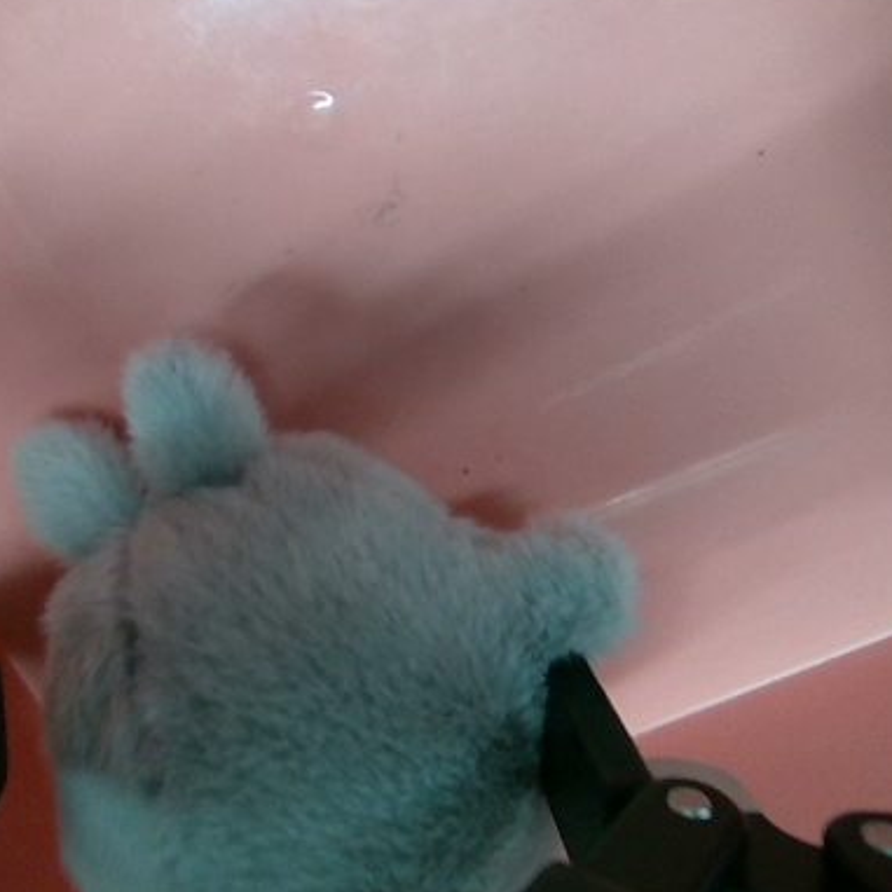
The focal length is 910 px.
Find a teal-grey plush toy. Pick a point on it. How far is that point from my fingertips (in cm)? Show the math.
Where the fingertips would meet: pixel (270, 672), depth ≈ 16.4 cm
Teal-grey plush toy: pixel (326, 691), depth ≈ 13.0 cm
Forward = object depth - fingertip depth = 13.0 - 16.4 = -3.4 cm
Right of the fingertips ≈ 1.0 cm
Down from the fingertips ≈ -1.0 cm
Total distance = sqrt(forward^2 + right^2 + down^2) = sqrt((-3.4)^2 + 1.0^2 + (-1.0)^2) = 3.7 cm
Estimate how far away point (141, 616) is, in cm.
13.7
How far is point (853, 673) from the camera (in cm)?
18.9
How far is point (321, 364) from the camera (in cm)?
17.2
